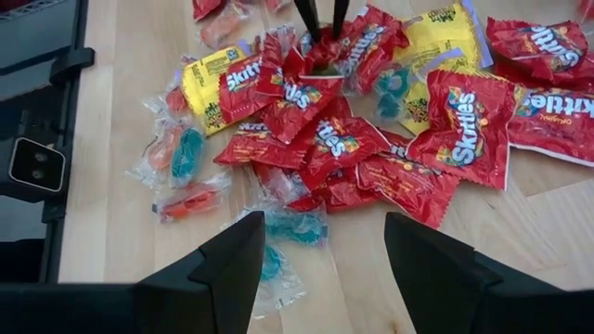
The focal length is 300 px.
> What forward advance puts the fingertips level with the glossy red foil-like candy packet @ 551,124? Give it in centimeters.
approximately 11.6 centimeters
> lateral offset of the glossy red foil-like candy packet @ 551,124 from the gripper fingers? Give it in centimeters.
right by 17.2 centimeters
